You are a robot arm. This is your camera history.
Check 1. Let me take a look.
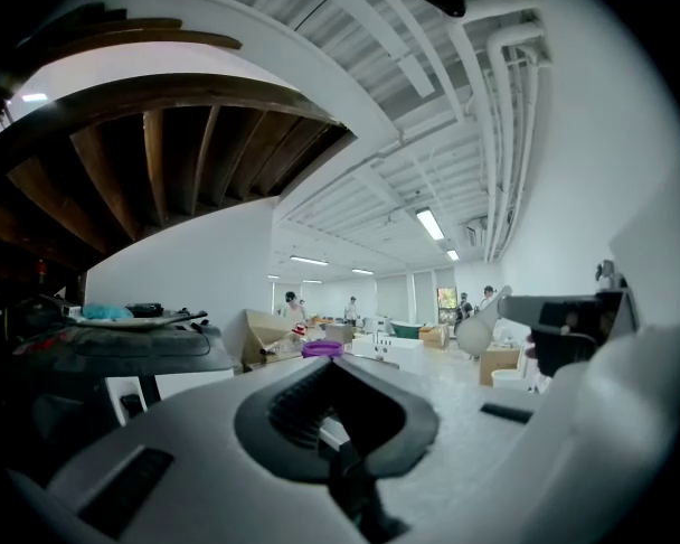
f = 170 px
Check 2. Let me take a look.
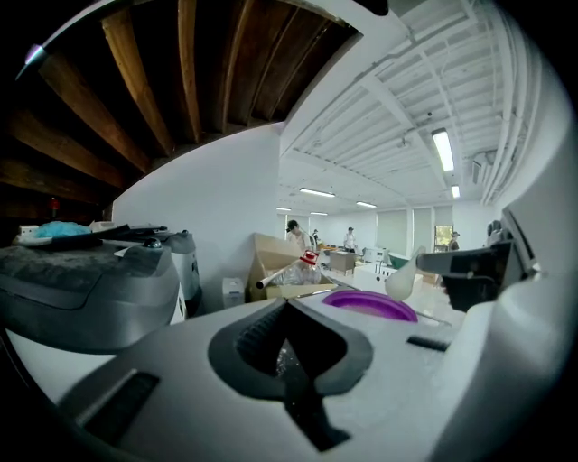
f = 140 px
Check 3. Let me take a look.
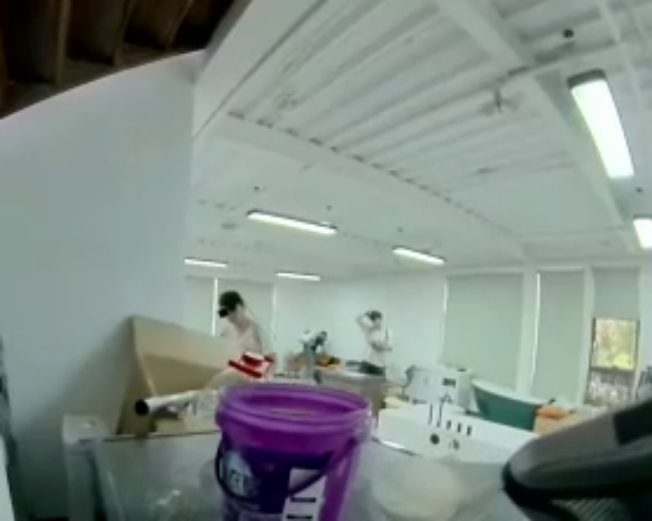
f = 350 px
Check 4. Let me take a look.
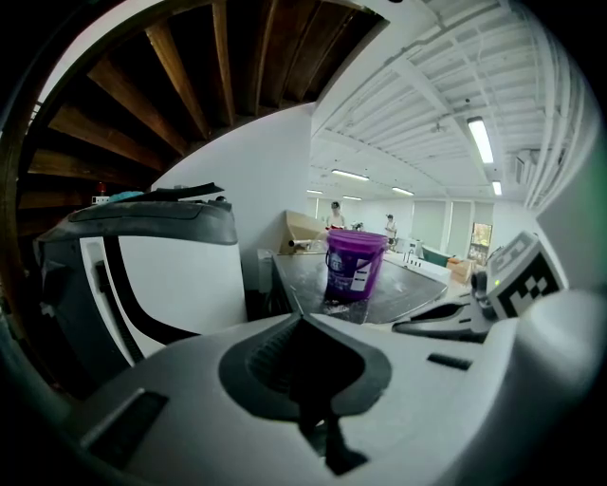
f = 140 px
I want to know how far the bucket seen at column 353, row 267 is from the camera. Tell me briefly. Maybe 32 centimeters.
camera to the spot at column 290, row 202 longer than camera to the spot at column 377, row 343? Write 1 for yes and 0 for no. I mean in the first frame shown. 0
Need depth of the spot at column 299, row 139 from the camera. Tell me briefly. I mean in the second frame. It's 158 centimeters away.
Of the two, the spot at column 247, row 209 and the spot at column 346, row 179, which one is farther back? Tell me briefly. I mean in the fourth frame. The spot at column 346, row 179, I'd say.
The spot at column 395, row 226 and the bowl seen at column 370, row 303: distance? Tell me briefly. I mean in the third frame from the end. About 613 centimeters, straight-line.
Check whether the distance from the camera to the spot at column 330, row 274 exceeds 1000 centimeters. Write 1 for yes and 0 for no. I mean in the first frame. 0
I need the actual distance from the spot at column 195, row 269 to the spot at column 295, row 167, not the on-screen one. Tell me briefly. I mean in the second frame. That's roughly 267 centimeters.
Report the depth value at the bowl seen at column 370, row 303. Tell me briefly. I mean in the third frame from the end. Depth: 24 centimeters.
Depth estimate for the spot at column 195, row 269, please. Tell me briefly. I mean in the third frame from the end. Approximately 87 centimeters.
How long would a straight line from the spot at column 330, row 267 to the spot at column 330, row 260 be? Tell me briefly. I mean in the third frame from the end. Approximately 27 centimeters.
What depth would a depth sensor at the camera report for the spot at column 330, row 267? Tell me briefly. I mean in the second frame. 464 centimeters from the camera.
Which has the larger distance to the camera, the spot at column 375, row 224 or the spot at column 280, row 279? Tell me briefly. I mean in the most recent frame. I think the spot at column 375, row 224.
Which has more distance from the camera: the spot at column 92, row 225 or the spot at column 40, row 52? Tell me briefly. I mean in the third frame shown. The spot at column 92, row 225 is the more distant one.
